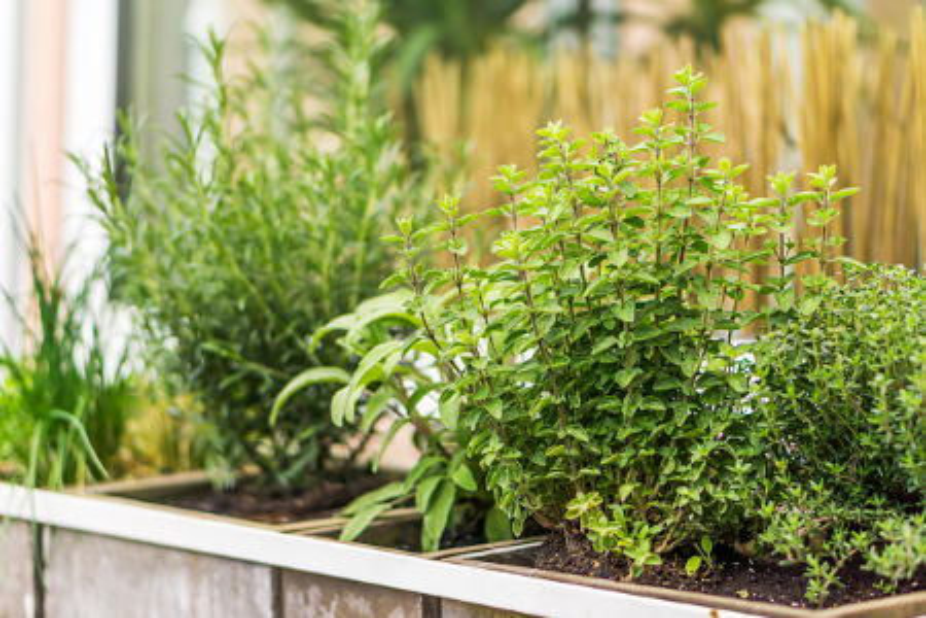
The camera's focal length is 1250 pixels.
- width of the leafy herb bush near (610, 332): 11 inches
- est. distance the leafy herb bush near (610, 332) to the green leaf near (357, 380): 7 inches
